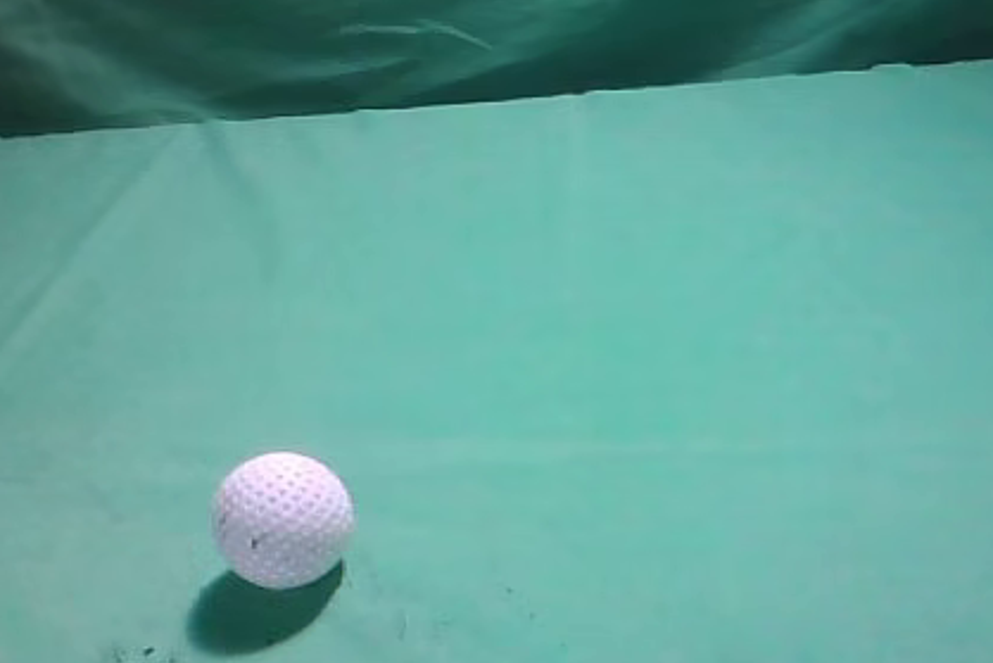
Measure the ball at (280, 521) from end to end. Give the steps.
Actual size ≈ 3.9 cm
Edge pixels: (212, 521), (355, 521)
Size in the image = 355 - 212 = 143 px
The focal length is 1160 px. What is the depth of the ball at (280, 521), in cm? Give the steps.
Depth = focal length · actual size / size in the image = 1160 · 3.9 / 143 = 31.6 cm
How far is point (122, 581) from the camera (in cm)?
35.6
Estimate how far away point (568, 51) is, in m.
0.685
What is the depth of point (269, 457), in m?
0.338
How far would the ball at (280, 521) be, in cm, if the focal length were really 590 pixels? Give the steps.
Depth = focal length · actual size / size in the image = 590 · 3.9 / 143 = 16.1 cm
